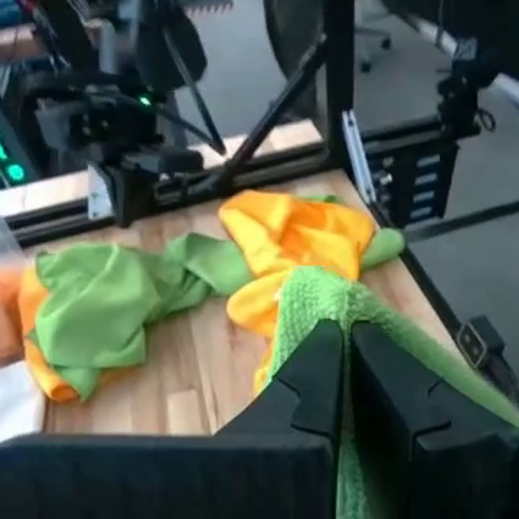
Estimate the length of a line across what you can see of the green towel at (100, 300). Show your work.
True size ≈ 25.4 cm
Edges: (38, 346), (195, 233)
Apparent size = √((195 − 38)² + (346 − 233)²) = 193 px
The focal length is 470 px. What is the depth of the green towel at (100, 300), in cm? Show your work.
Depth = focal length × true size ÷ apparent size = 470 × 25.4 ÷ 193 = 61.9 cm
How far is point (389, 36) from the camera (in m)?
3.207
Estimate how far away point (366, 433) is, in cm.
8.2
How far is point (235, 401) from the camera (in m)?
0.557
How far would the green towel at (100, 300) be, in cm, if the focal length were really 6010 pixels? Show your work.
Depth = focal length × true size ÷ apparent size = 6010 × 25.4 ÷ 193 = 791.0 cm
